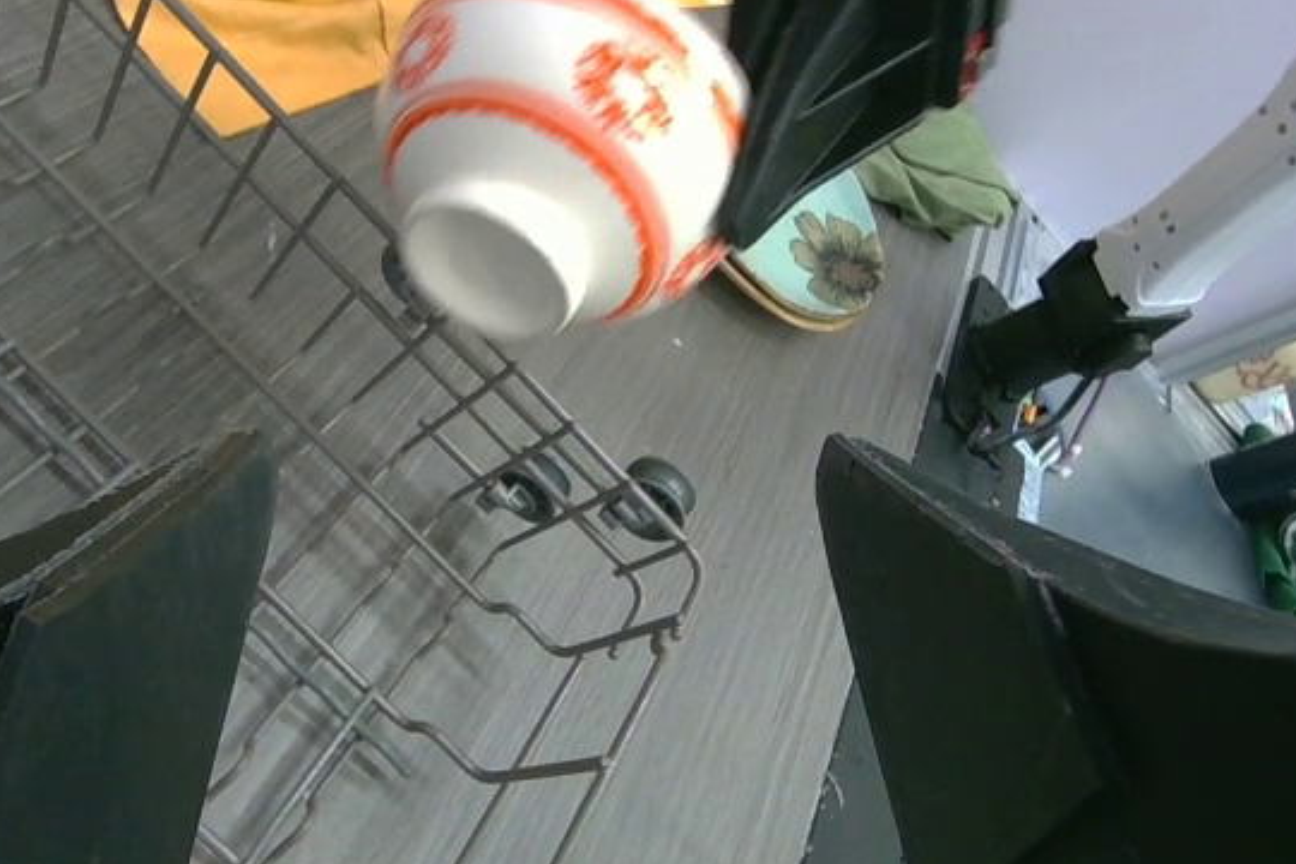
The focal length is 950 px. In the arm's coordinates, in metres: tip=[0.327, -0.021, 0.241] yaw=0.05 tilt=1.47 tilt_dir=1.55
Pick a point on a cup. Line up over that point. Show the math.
Cup: at (560, 111)
Where the gripper would land: (167, 711)
Offset right in the image ≈ 0.014 m
Offset up in the image ≈ 0.098 m
Image right, in the arm's axes = (cos(yaw), sin(yaw)) = (cos(0.05), sin(0.05)) = (0.999, 0.050)
Image up, in the arm's axes = (-sin(yaw), cos(yaw)) = (-0.050, 0.999)
Move = offset right × image right + offset up × image up = 0.014 × (0.999, 0.050) + 0.098 × (-0.050, 0.999) = (0.009, 0.099) m
New position = tip + move = (0.327, -0.021) + (0.009, 0.099) = (0.336, 0.078) m
Length of the move = √(0.009² + 0.099²) = 0.099 m
Lined up already (within 0.02 m)? 0.099 ≥ 0.02, so no
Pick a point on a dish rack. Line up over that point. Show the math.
Dish rack: at (66, 284)
Where the gripper would land: (167, 711)
Offset right in the image ≈ -0.069 m
Offset up in the image ≈ 0.143 m
Image right, in the arm's axes = (cos(yaw), sin(yaw)) = (cos(0.05), sin(0.05)) = (0.999, 0.050)
Image up, in the arm's axes = (-sin(yaw), cos(yaw)) = (-0.050, 0.999)
Move = offset right × image right + offset up × image up = -0.069 × (0.999, 0.050) + 0.143 × (-0.050, 0.999) = (-0.076, 0.139) m
New position = tip + move = (0.327, -0.021) + (-0.076, 0.139) = (0.251, 0.118) m
Length of the move = √((-0.076)² + 0.139²) = 0.158 m
Lined up already (within 0.02 m)? 0.158 ≥ 0.02, so no
